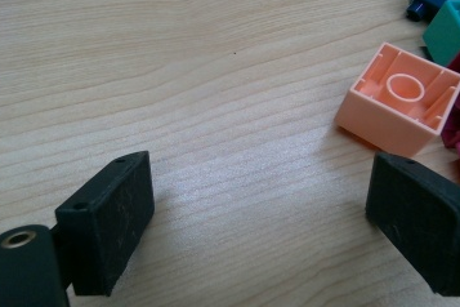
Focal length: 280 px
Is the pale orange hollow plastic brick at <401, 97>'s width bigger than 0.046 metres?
No.
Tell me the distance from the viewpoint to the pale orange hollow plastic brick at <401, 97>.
9.8 centimetres.
